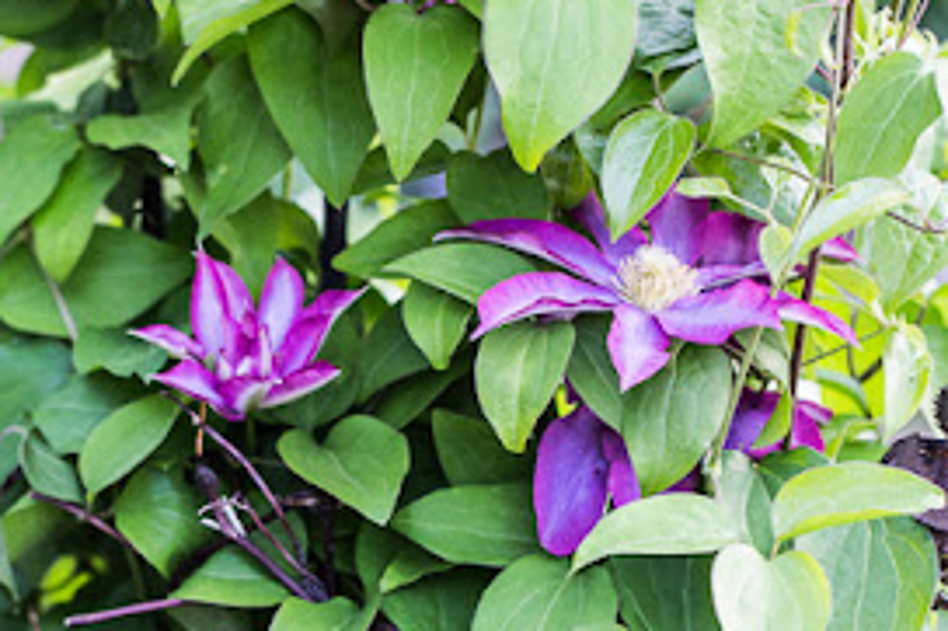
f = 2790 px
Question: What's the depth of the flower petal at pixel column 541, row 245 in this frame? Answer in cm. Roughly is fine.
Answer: 103cm

